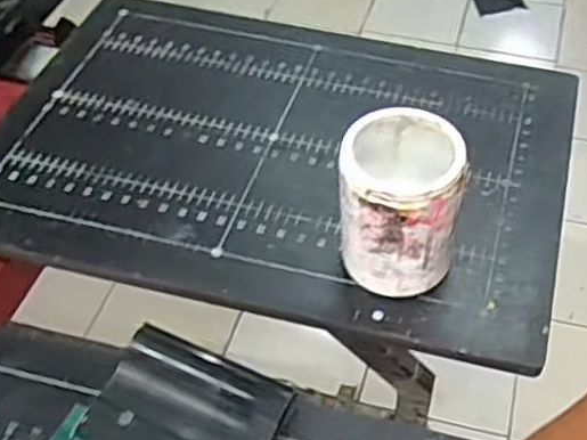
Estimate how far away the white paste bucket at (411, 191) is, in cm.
64.1
